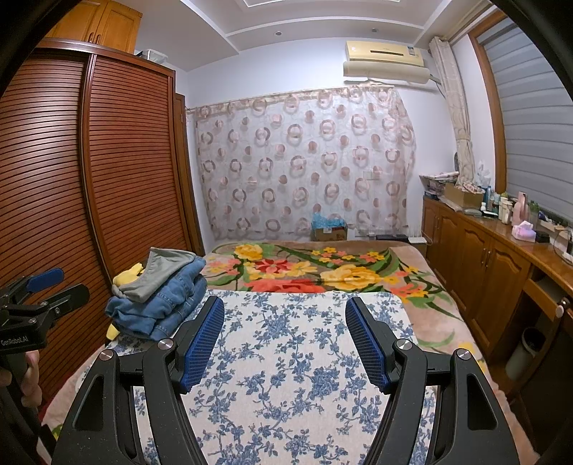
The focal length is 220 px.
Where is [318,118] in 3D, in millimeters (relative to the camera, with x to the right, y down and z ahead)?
(318, -1185, 1823)

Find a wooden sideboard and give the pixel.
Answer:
(483,258)

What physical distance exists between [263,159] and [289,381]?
80.82 inches

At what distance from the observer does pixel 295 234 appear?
88.44 inches

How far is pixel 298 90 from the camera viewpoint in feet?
5.737

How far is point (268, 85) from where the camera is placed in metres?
1.783

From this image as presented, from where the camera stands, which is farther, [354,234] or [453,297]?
[354,234]

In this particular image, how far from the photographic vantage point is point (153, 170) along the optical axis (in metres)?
1.058

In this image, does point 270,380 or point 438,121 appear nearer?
point 270,380

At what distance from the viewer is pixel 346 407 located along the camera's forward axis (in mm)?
245

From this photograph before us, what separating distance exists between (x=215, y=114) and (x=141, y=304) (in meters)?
2.233

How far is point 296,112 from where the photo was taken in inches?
72.37

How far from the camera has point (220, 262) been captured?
1.319 m

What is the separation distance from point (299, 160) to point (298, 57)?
113.0 cm

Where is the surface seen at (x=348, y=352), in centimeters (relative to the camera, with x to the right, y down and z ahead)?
(11.1, 18.7, 34.8)

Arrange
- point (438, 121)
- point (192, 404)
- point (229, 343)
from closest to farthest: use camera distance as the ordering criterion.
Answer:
point (192, 404) → point (229, 343) → point (438, 121)

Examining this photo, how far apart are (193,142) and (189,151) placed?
0.396ft

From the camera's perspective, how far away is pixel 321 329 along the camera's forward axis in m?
0.415
